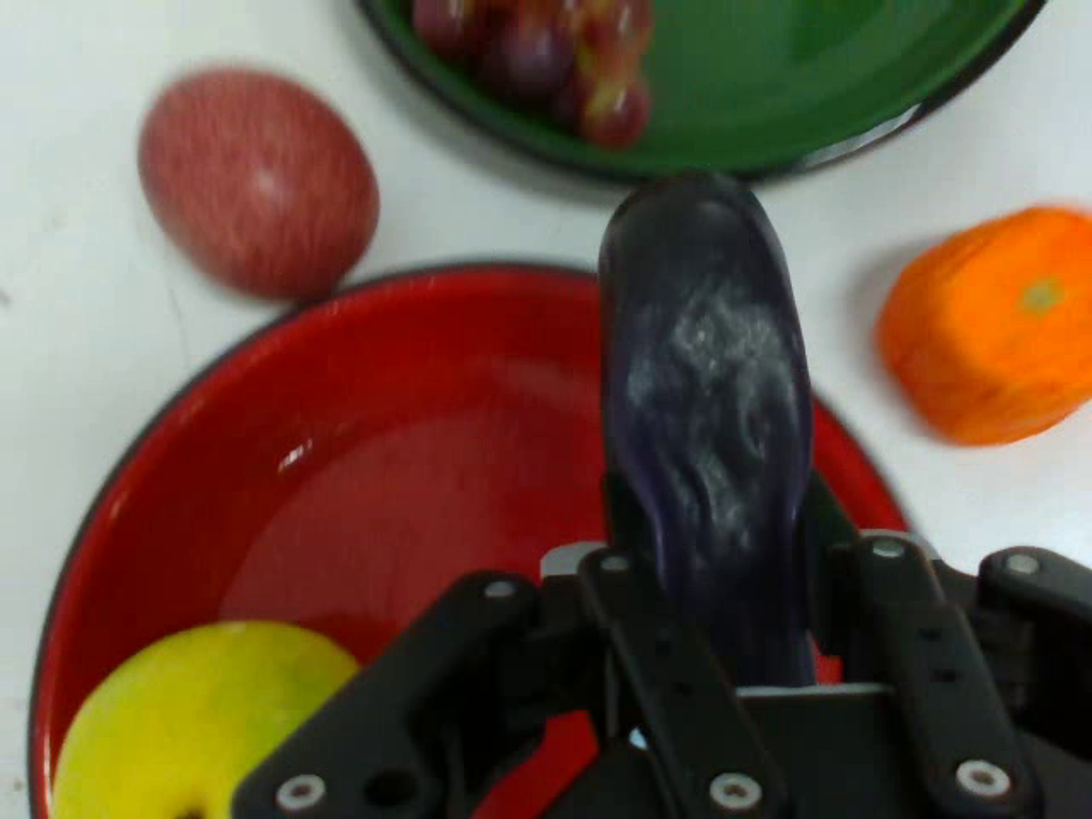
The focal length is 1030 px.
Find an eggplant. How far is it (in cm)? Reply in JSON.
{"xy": [710, 394], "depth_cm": 17.7}
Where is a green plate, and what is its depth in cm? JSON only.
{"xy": [768, 86], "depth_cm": 30.6}
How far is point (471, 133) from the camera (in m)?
0.308
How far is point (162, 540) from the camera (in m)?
0.287
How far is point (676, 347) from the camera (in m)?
0.179
